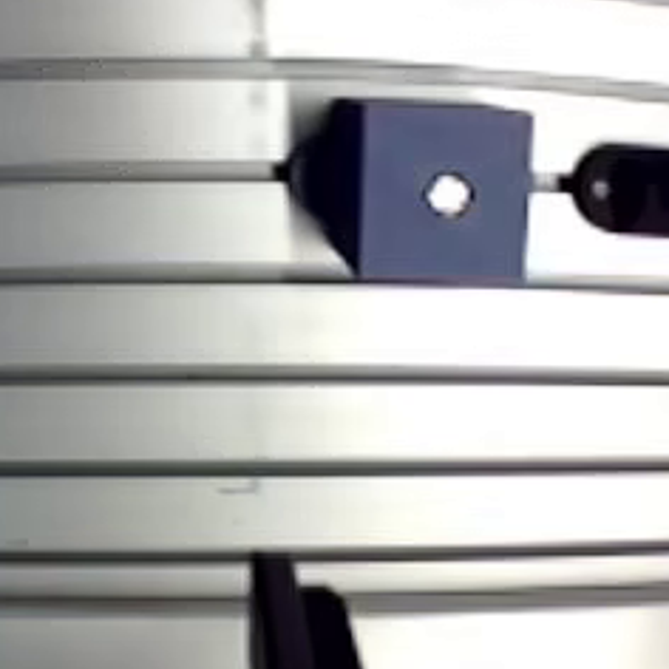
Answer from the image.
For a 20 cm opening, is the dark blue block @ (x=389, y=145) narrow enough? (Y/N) Y
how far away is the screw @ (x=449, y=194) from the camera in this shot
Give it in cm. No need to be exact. roughly 44 cm
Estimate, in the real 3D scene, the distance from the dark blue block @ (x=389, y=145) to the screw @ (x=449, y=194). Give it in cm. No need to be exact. roughly 3 cm
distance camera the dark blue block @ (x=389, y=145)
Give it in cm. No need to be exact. roughly 43 cm
